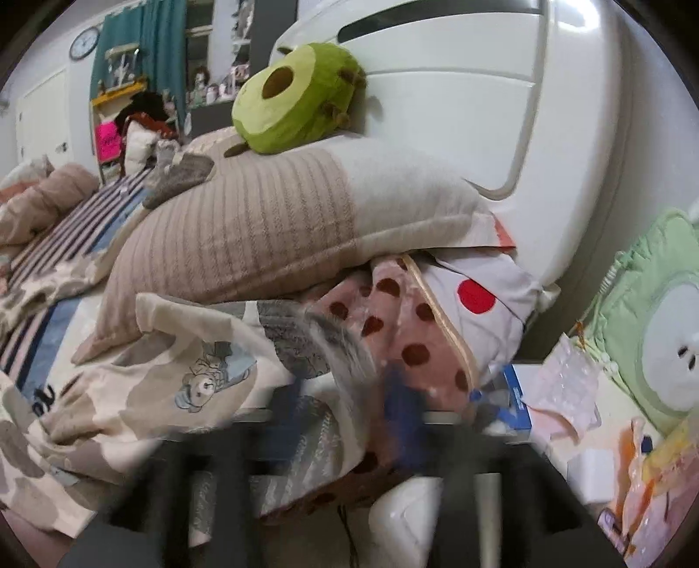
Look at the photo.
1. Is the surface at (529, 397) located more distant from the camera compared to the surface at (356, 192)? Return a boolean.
false
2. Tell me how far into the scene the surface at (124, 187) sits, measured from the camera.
About 68.7 cm from the camera.
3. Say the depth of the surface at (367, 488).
About 15.0 cm from the camera.
